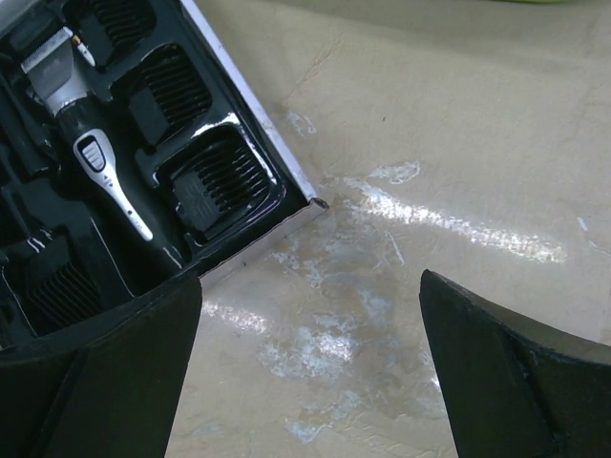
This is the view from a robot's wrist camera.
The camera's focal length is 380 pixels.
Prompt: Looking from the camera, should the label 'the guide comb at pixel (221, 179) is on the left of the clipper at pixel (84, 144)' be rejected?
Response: yes

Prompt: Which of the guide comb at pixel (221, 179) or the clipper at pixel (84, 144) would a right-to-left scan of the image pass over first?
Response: the guide comb

